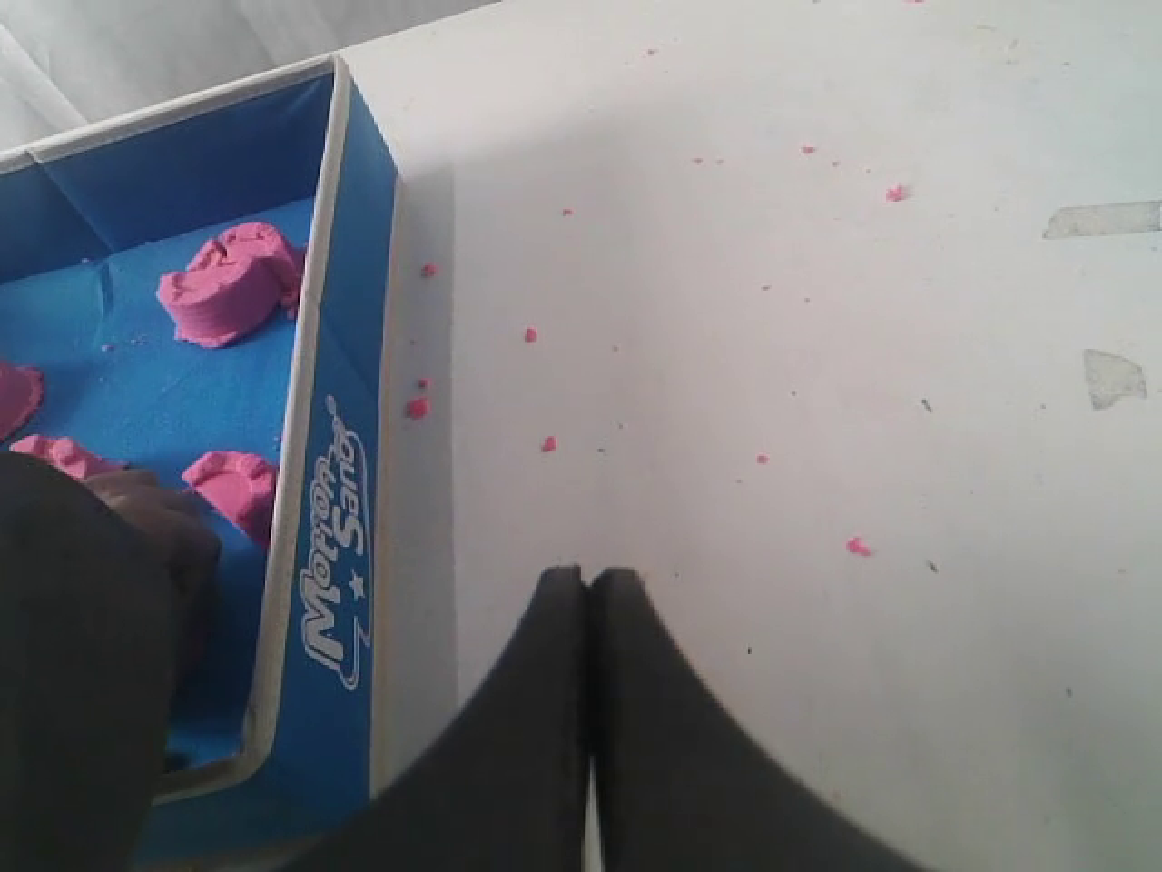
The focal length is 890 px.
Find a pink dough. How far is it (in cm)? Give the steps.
Pixel: (231, 480)
Opposite edges: (222, 514), (266, 461)
Apparent size = √((266 − 222)² + (514 − 461)²) = 69 px
Actual size ≈ 3.1 cm
Distance from the camera = focal length × actual size ÷ apparent size = 890 × 3.1 ÷ 69 = 40.0 cm
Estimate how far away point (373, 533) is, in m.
0.392
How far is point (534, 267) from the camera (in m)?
0.498
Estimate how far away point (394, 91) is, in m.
0.653
